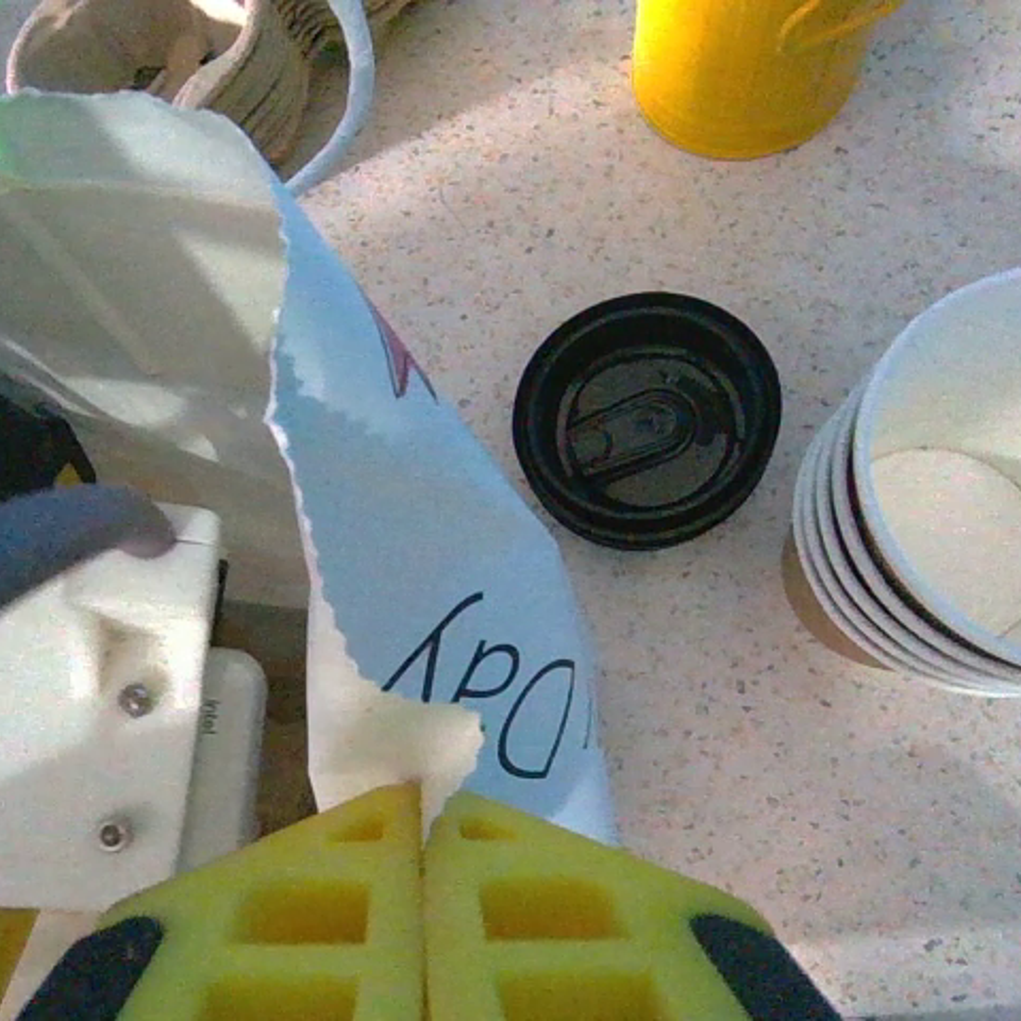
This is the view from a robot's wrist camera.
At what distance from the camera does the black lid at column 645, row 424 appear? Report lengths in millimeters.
302 mm.
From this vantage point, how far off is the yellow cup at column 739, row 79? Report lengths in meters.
0.306 m.
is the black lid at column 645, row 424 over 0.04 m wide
Yes.
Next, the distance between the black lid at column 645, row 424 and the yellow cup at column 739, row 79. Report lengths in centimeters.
13.4 cm.
